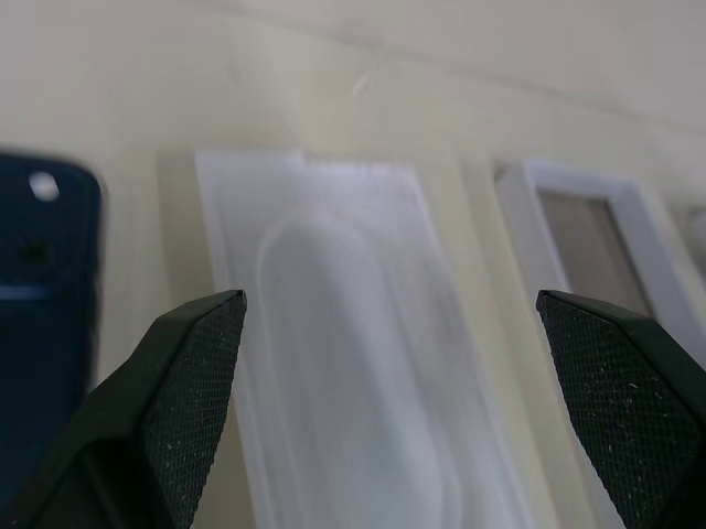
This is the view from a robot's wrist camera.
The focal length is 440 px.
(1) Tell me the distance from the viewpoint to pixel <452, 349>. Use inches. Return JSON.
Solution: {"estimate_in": 6.8}
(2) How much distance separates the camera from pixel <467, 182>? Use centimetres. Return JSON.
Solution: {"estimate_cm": 21.9}
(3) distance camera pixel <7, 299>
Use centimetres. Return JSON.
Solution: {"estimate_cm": 11.0}
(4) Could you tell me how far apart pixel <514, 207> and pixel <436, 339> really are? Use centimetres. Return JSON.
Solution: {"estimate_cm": 9.5}
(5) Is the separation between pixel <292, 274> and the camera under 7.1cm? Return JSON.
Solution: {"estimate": false}
